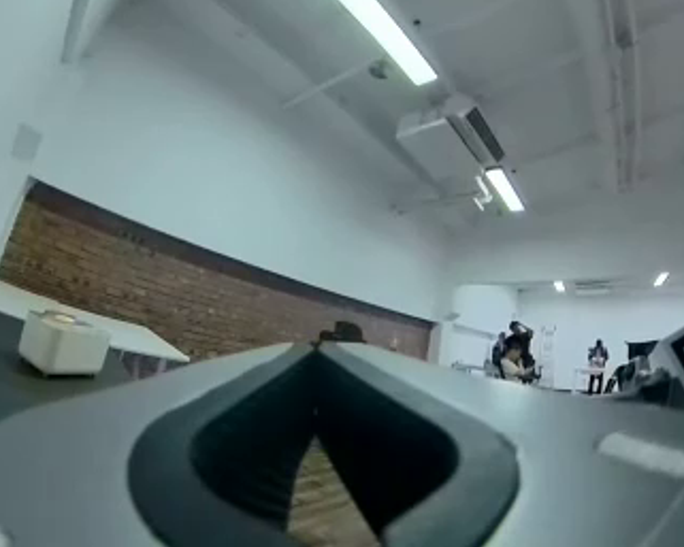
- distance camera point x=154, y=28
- Approximately 1.77 m.
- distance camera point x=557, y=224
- Approximately 4.36 m.
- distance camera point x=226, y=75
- Approximately 2.30 m.
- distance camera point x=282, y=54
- Approximately 2.21 m.
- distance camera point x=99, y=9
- Approximately 1.11 m.
